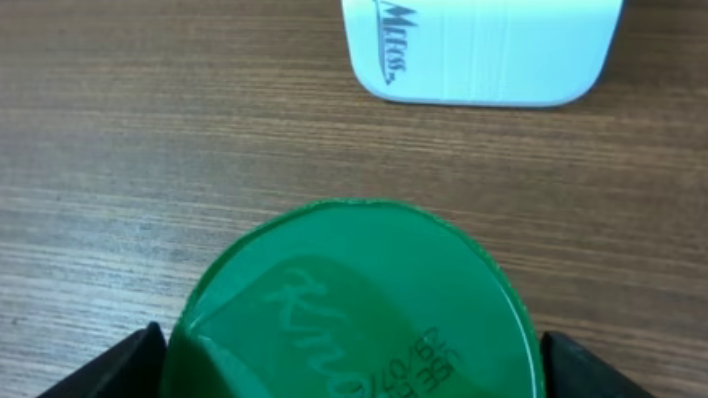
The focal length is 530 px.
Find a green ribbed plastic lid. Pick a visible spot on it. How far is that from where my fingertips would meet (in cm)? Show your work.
Where the fingertips would meet: pixel (349, 356), depth: about 9.5 cm
Green ribbed plastic lid: pixel (353, 345), depth: about 8.6 cm
Ahead = object depth - fingertip depth = 8.6 - 9.5 = -0.9 cm
Right of the fingertips: about 0.1 cm
Down from the fingertips: about -0.5 cm
Distance = sqrt(ahead^2 + right^2 + down^2) = sqrt((-0.9)^2 + 0.1^2 + (-0.5)^2) = 1.0 cm
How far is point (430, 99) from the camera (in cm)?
20.9
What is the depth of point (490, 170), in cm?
19.7
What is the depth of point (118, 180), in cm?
22.1
